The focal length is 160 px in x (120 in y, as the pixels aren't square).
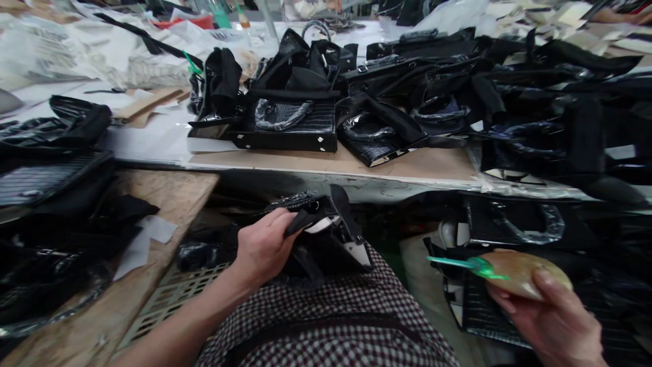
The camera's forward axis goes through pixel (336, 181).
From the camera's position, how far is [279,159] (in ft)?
1.337

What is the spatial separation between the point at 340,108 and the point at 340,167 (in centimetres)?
18.4

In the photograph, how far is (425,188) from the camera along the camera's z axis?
1.267 ft

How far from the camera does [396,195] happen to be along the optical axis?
18.35 inches

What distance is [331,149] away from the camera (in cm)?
37.5

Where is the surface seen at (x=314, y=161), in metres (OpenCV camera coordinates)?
(-0.054, -0.066, 0.398)

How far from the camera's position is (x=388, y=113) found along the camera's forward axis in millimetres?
360

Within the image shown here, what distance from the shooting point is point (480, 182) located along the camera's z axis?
357mm

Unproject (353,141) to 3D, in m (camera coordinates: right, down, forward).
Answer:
(0.045, -0.134, 0.404)

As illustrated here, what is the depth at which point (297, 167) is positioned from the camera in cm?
39.0

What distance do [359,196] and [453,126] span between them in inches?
13.97

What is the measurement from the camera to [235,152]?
426 millimetres

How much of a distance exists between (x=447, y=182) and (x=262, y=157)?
0.456 meters

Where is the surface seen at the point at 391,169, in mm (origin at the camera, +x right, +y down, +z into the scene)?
(131, -37, 375)

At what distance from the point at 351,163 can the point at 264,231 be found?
276 millimetres

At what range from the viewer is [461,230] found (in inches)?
16.25

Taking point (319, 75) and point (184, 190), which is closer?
point (319, 75)

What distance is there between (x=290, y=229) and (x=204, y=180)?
371 millimetres

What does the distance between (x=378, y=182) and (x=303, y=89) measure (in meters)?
0.341
